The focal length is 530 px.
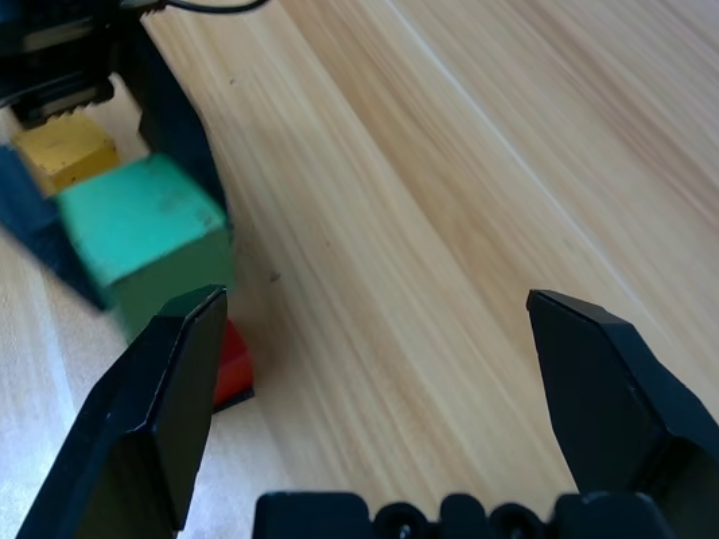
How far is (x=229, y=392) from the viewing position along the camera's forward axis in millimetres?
251

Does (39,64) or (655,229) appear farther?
(655,229)

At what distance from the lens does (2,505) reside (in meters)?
0.219

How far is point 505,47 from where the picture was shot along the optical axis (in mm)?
424

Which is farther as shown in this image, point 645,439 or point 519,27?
point 519,27

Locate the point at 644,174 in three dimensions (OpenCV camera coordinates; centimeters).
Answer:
(19.2, -6.4, 36.8)

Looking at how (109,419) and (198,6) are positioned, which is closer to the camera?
(109,419)

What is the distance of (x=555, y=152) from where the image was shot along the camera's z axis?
372mm

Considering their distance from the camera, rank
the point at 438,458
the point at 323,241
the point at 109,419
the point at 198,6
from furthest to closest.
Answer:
1. the point at 198,6
2. the point at 323,241
3. the point at 438,458
4. the point at 109,419

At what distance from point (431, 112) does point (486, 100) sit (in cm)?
4.4

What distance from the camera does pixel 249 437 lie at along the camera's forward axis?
0.811 feet

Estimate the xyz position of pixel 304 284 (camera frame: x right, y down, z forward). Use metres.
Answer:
(-0.031, 0.009, 0.297)

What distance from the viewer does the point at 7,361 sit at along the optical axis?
0.834 ft

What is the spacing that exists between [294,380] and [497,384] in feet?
0.342

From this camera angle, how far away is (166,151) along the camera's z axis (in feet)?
0.619

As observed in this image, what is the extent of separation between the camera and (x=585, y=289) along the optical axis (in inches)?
12.42

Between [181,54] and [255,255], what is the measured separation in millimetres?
188

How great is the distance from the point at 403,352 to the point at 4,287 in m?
0.217

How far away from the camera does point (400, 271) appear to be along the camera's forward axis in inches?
12.15

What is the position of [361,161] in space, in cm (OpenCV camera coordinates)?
(0.1, -7.2, 35.4)

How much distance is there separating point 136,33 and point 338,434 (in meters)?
0.188

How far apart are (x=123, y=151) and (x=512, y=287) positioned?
0.256m

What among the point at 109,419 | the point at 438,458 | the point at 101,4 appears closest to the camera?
the point at 109,419
